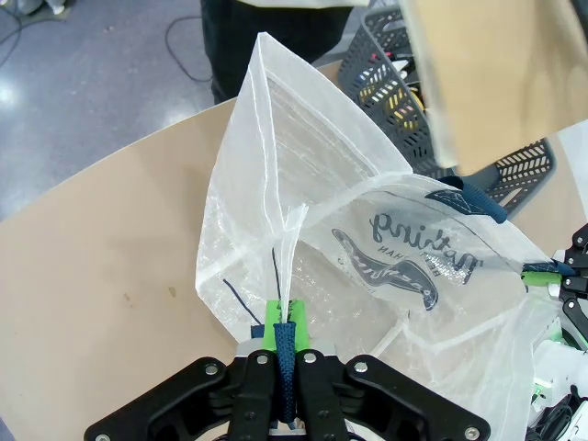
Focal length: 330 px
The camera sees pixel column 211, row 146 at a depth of 15.8 inches.
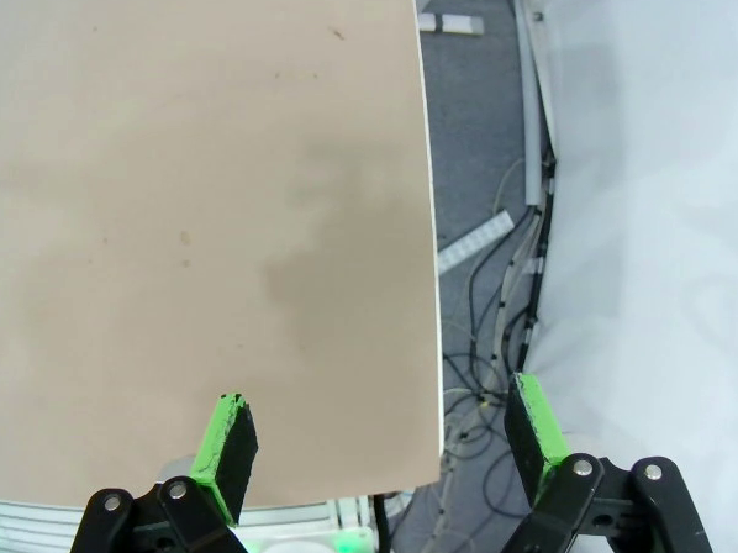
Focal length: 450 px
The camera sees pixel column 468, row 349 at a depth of 55.1 inches.
